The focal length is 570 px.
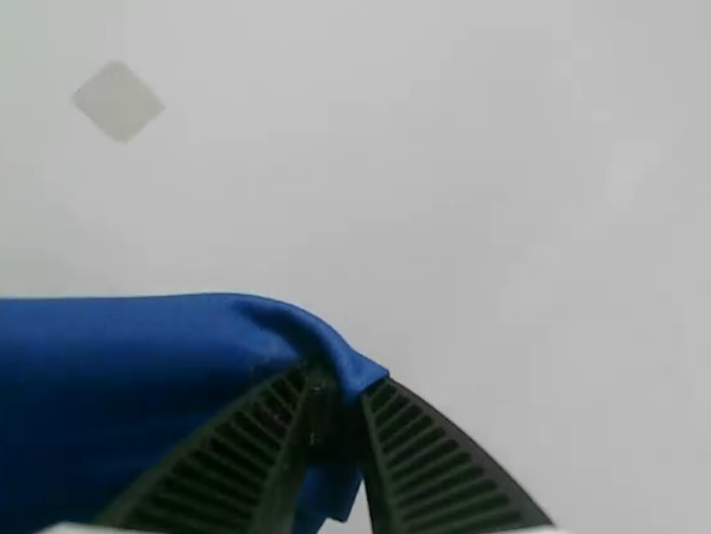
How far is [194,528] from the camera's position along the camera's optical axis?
0.081 m

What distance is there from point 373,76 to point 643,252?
0.164 m

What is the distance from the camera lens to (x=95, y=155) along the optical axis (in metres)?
0.252

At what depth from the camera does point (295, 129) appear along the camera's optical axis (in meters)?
0.266

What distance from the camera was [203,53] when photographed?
26.2 cm

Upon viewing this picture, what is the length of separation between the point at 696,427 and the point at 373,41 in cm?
25.3

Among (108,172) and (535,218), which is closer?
(108,172)

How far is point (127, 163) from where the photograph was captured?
253mm

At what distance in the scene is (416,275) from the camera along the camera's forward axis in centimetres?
27.0

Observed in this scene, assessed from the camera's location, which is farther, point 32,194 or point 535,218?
point 535,218

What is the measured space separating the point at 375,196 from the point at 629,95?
15.0 centimetres

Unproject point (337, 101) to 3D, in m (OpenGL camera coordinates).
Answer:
(-0.009, 0.078, -0.270)

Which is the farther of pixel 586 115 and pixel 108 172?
pixel 586 115

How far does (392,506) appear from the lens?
0.085 metres

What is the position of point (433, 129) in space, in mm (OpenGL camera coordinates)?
(38, 67, -278)

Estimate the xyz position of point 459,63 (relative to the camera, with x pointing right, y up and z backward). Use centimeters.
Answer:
(5.2, 10.2, -28.3)

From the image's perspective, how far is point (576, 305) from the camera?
11.12 inches

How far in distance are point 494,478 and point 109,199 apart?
21.5 cm

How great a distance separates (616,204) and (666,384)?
95mm

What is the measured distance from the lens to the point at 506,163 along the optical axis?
283 millimetres
